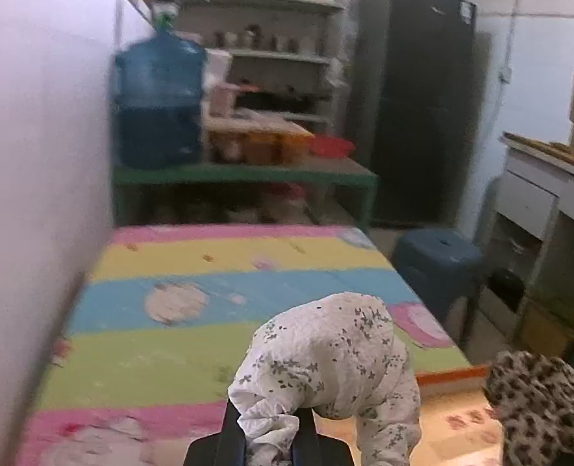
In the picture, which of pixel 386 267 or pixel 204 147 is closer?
pixel 386 267

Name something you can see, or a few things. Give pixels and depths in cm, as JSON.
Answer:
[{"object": "white floral scrunchie", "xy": [331, 376], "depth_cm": 9.9}]

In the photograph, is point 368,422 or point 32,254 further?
point 32,254

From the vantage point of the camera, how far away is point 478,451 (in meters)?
0.318

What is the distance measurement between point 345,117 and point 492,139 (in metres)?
0.941

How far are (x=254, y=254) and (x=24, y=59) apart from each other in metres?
0.487

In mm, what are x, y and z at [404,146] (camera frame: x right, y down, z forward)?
(692, -529, 2277)

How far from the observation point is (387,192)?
7.795ft

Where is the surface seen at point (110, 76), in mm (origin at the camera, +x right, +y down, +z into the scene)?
(-483, -461, 997)

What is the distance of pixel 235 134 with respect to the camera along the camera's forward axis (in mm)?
1202

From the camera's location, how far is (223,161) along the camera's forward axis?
1231 millimetres

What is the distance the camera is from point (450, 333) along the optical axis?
143.0 cm

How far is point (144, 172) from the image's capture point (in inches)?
44.40

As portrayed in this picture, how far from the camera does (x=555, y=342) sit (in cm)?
114.2

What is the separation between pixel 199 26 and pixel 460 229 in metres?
2.085

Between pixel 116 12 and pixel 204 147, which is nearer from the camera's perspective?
pixel 116 12

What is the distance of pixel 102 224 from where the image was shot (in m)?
0.963

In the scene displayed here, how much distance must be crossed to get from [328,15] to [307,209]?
4.391 feet
